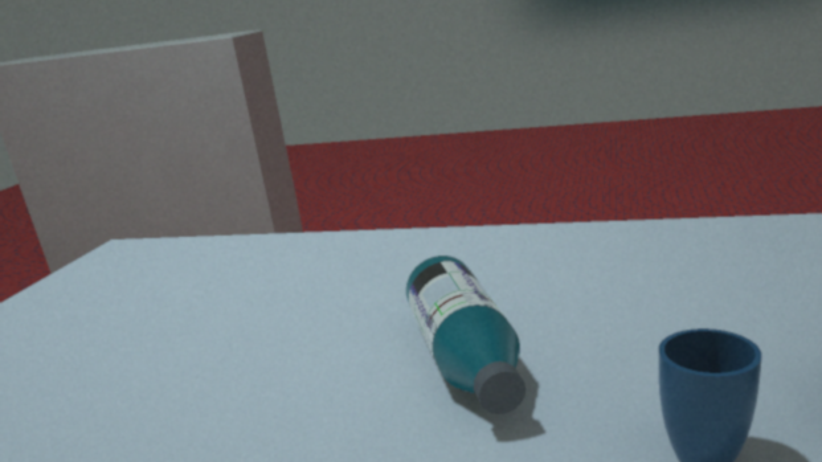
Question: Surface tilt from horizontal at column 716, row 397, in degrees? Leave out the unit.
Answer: 89

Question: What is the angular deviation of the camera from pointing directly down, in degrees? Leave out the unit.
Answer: 71

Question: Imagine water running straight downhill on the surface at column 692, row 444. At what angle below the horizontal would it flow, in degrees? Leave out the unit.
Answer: 78

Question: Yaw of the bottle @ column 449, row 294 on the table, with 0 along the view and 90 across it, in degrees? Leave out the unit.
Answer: 8

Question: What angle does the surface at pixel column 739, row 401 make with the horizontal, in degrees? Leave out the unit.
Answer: 88

